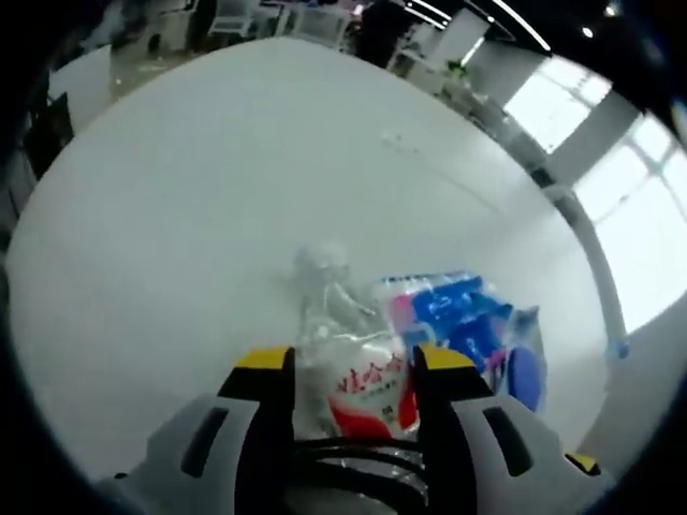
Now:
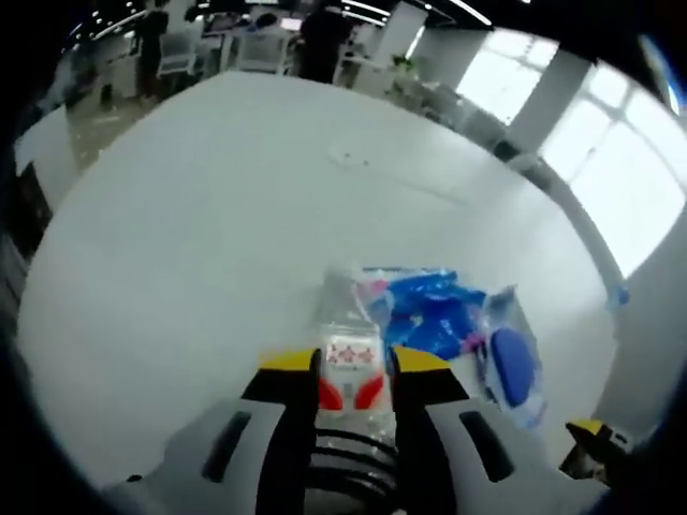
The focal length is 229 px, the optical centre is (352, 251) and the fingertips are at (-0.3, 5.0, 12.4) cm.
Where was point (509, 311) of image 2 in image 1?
[530, 331]
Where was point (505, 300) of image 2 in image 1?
[528, 319]
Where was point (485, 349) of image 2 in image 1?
[504, 365]
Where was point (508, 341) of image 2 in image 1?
[524, 361]
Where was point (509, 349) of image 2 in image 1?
[523, 369]
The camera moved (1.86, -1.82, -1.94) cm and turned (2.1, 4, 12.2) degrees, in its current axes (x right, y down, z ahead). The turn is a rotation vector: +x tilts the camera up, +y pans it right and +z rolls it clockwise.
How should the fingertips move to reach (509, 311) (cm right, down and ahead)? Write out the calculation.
Same point in image 1: (530, 331)
Lens distortion: too large to triangulate
Depth ≈ 25.1 cm
Right of the camera ≈ 21.5 cm
Down from the camera ≈ 8.3 cm
Offset = (right, down, depth) - fingertips = (21.5, 8.3, 25.1) - (-0.3, 5.0, 12.4) = (21.8, 3.3, 12.7) cm
Between the fingers? no
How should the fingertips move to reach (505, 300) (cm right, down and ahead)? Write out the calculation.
Same point in image 1: (528, 319)
Lens distortion: too large to triangulate
Depth ≈ 25.0 cm
Right of the camera ≈ 20.3 cm
Down from the camera ≈ 6.6 cm
Offset = (right, down, depth) - fingertips = (20.3, 6.6, 25.0) - (-0.3, 5.0, 12.4) = (20.6, 1.6, 12.6) cm
Between the fingers? no
